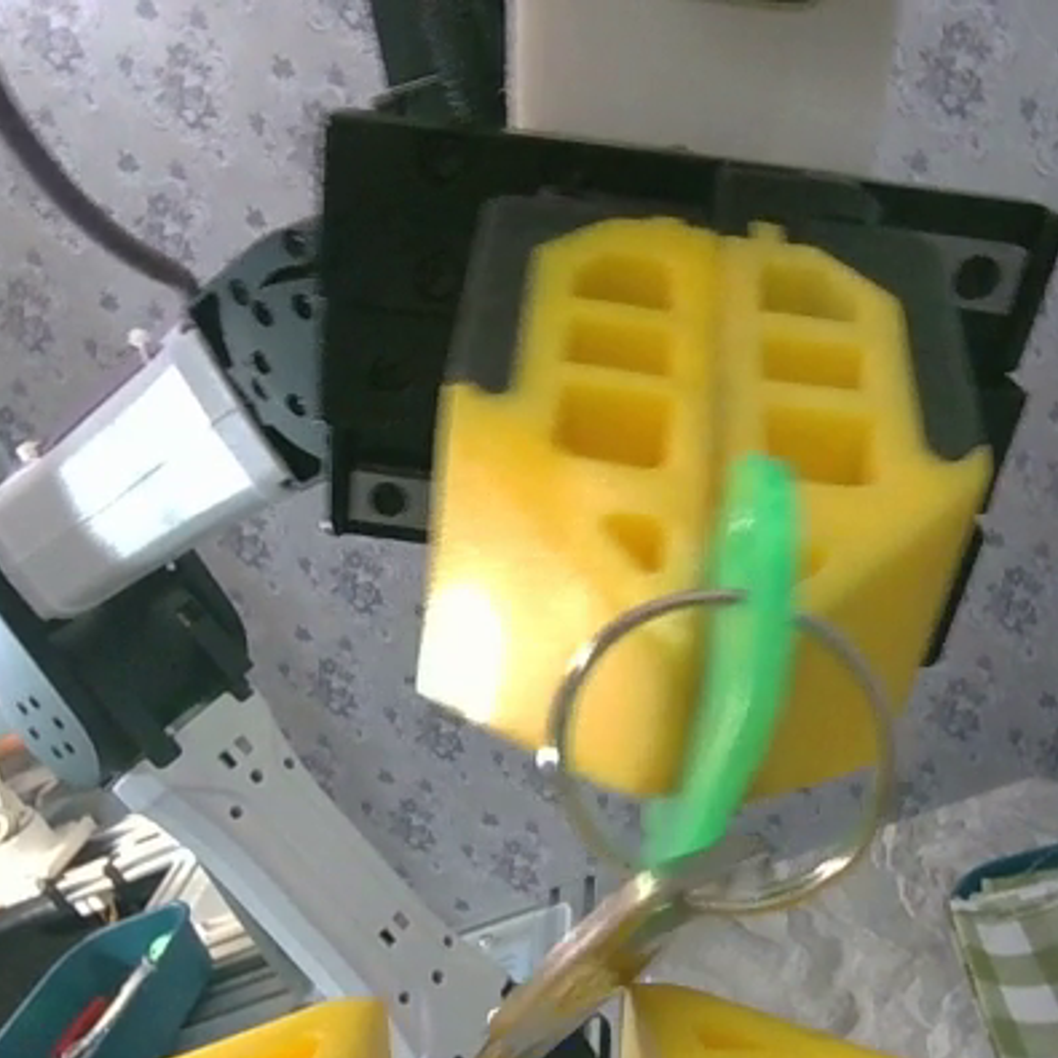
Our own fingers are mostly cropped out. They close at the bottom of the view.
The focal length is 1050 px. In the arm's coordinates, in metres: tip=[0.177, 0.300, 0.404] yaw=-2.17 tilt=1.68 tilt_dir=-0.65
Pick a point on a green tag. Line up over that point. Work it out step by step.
Green tag: at (753, 555)
Going straight down, the gripper lands: below the picture
Offset right in the picture ≈ 0.034 m
Offset up in the picture ≈ -0.008 m (measured parallel to the ground, though from here the point appears above the landing spot)
Picture right, in the arm's axes = (cos(yaw), sin(yaw)) = (cos(-2.17), sin(-2.17)) = (-0.564, -0.826)
Picture up, in the arm's axes = (-sin(yaw), cos(yaw)) = (0.826, -0.564)
Move = offset right · picture right + offset up · picture up = 0.034 · (-0.564, -0.826) + (-0.008) · (0.826, -0.564) = (-0.026, -0.024) m
New position = tip + move = (0.177, 0.300) + (-0.026, -0.024) = (0.151, 0.276) m
Length of the move = √((-0.026)² + (-0.024)²) = 0.035 m
Lined up to begin with (within 0.02 m)? 0.035 ≥ 0.02, so no
